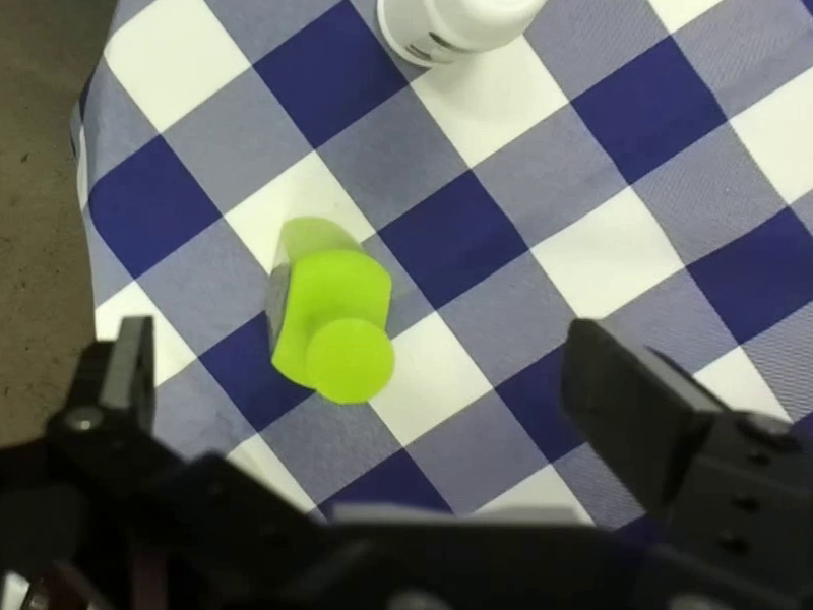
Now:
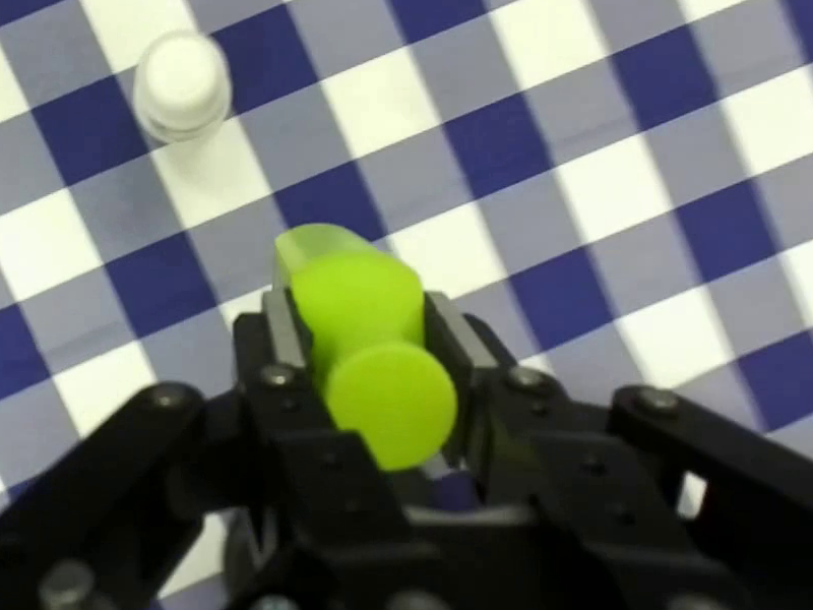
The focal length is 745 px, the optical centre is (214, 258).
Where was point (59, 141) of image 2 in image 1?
[294, 96]
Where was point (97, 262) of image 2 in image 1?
[367, 232]
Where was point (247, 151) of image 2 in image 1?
[532, 57]
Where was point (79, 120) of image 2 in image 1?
[314, 64]
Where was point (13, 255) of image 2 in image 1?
[267, 244]
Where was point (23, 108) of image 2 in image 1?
[244, 64]
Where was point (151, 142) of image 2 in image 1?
[409, 72]
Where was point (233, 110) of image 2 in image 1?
hidden
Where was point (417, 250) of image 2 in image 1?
[764, 131]
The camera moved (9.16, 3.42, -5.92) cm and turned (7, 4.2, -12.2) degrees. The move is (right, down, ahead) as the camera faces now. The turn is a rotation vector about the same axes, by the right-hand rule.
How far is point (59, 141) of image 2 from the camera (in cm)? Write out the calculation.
In image 1: (294, 96)
Lens distortion: small
With the camera's turn undone = (294, 96) rotated by (-7, -4.2, 12.2) degrees = (261, 204)
Disparity in x = 261 - 59 = 202 px
Pixels from centre = 261 - 214 = 47 px
Depth = (focal length × move right - pixels from centre × move ahead) / disparity = (745 × 9.16 - 47 × (-5.92)) / 202 = (6824.2 - (-278.24)) / 202 = 7102.44 / 202 = 35.2 cm
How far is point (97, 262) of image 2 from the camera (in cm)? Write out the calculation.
In image 1: (367, 232)
Lens distortion: small
With the camera's turn undone = (367, 232) rotated by (-7, -4.2, 12.2) degrees = (304, 349)
Disparity in x = 304 - 97 = 207 px
Pixels from centre = 304 - 214 = 90 px
Depth = (focal length × move right - pixels from centre × move ahead) / disparity = (745 × 9.16 - 90 × (-5.92)) / 207 = (6824.2 - (-532.8)) / 207 = 7357 / 207 = 35.5 cm
